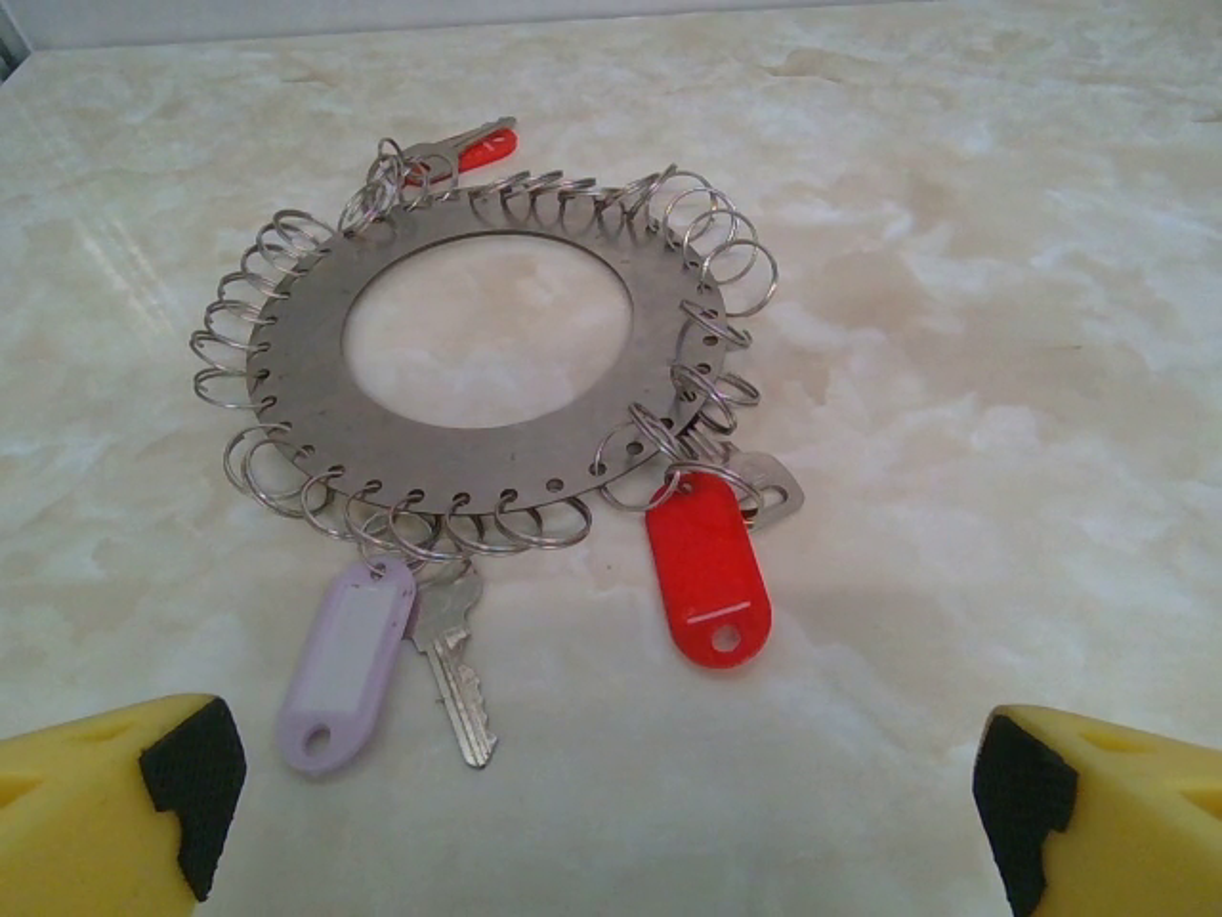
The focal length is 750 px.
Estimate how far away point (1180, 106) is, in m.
0.282
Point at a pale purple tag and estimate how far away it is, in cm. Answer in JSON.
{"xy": [329, 715], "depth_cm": 15.7}
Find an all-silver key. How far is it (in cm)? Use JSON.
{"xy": [447, 600], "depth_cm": 17.2}
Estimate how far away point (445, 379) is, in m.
0.214
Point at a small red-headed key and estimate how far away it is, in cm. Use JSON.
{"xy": [715, 597], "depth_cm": 16.3}
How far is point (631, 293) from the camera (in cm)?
23.2
